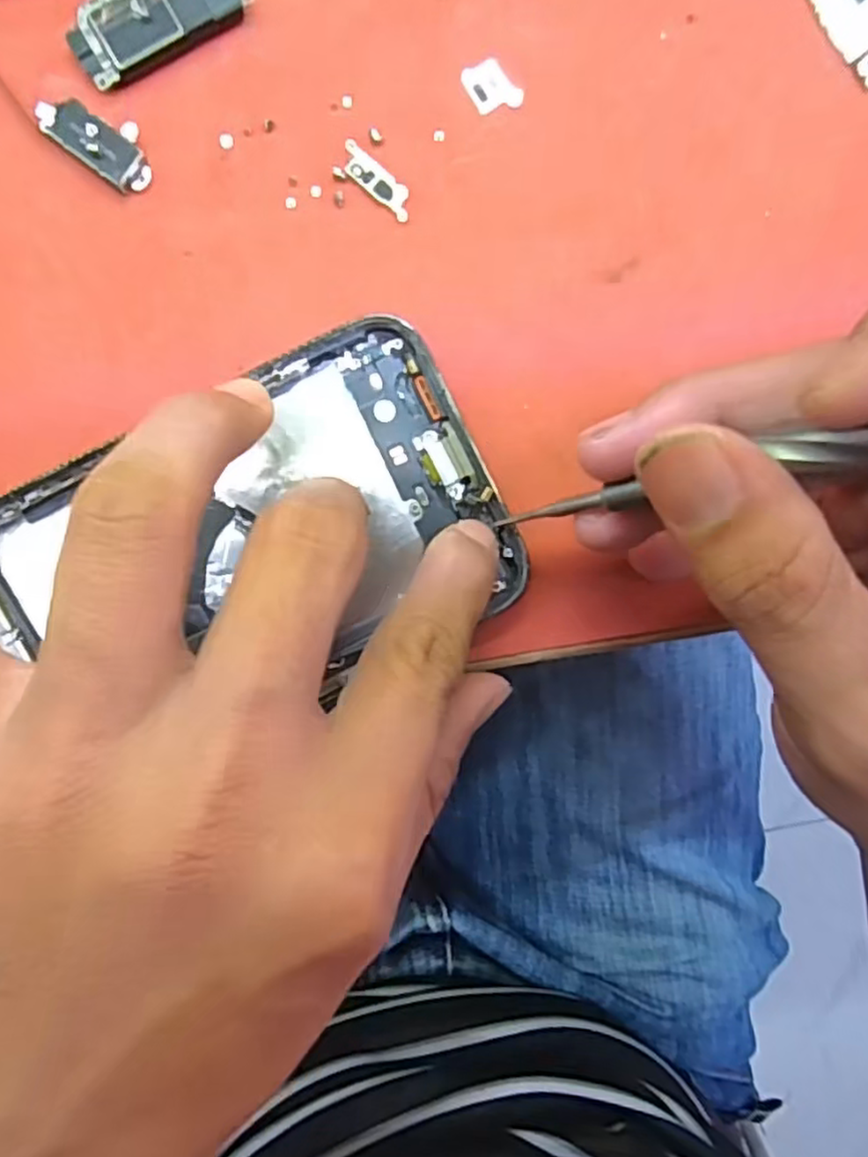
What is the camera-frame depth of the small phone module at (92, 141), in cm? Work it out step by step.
Opposite edges: (38, 102), (150, 185)
Physical size across the view ≈ 3.2 cm
Apparent size = √((150 − 38)² + (185 − 102)²) = 139 px
Focal length ≈ 690 px
Depth = focal length × physical size ÷ apparent size = 690 × 3.2 ÷ 139 = 15.9 cm
